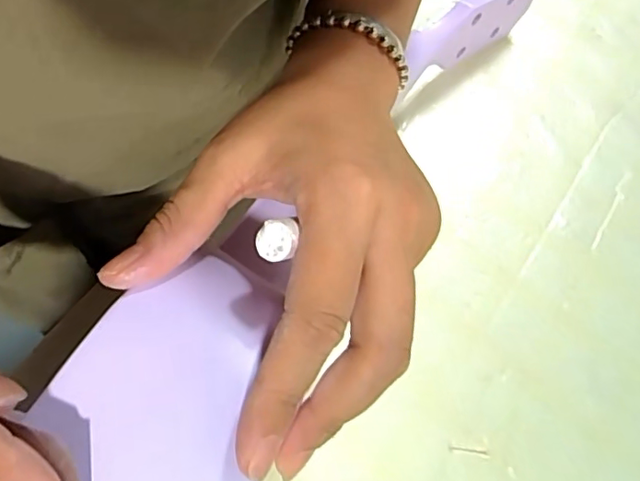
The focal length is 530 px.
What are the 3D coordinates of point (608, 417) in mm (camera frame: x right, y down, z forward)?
(158, 94, 324)

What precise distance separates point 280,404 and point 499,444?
0.21m

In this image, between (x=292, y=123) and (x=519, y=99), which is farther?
(x=519, y=99)

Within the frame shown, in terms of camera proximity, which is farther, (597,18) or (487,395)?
(597,18)

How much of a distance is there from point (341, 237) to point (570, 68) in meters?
0.36

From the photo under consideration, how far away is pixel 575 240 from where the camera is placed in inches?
14.29

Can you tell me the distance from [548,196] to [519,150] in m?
0.04

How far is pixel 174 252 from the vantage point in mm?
168

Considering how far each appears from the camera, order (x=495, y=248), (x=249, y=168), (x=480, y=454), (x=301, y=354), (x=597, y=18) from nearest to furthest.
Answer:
(x=301, y=354) → (x=249, y=168) → (x=480, y=454) → (x=495, y=248) → (x=597, y=18)

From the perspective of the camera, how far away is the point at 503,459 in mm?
312

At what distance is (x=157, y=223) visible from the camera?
17.1 centimetres

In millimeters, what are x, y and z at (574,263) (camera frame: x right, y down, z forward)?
(162, 11, 359)

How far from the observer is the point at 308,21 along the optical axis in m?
0.21

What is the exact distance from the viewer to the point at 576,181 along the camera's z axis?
1.241ft

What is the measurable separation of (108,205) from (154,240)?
161 millimetres

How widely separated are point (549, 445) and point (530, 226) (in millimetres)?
130

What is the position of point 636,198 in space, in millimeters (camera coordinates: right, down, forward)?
(210, -32, 370)

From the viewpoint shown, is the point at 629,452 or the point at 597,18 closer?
the point at 629,452

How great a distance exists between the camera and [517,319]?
342mm

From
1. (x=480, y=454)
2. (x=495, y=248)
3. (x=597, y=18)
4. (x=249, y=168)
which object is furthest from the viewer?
(x=597, y=18)

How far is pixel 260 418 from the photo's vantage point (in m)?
0.15

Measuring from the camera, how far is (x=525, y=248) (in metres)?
0.36

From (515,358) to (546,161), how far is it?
144 millimetres
